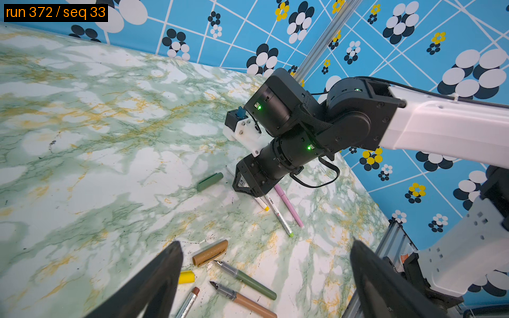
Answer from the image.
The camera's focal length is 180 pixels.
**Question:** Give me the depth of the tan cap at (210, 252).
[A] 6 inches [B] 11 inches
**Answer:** [B]

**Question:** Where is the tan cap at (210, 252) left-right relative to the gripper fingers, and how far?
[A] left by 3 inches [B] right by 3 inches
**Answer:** [A]

